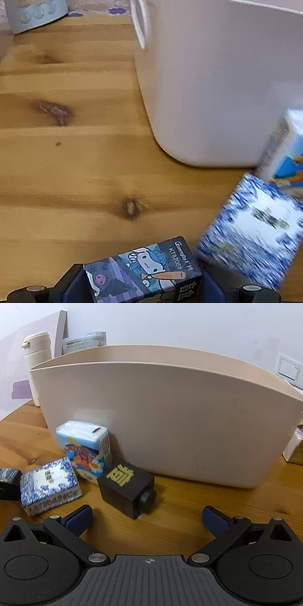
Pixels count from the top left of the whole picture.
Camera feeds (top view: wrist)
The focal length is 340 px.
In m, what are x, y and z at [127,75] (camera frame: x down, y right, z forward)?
(-0.069, -0.021, 0.301)

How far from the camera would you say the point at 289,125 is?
16.5cm

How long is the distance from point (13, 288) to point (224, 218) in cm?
11.6

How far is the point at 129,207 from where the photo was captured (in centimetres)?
19.6

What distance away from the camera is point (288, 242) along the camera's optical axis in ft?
0.527

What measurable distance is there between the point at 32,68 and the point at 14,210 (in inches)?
6.59

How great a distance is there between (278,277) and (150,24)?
150 millimetres

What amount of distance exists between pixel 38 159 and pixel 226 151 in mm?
123

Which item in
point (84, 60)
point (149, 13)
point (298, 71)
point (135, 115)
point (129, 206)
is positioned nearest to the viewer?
point (298, 71)

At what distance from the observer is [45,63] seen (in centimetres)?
31.1

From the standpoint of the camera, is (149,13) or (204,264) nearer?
(204,264)

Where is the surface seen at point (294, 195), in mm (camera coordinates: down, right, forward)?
(25, 88, 193)

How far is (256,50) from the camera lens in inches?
5.73

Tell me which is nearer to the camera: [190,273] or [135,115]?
[190,273]

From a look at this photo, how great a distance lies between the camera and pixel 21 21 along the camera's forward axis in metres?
0.357

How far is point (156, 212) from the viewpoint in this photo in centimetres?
19.5

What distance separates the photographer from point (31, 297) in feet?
0.303
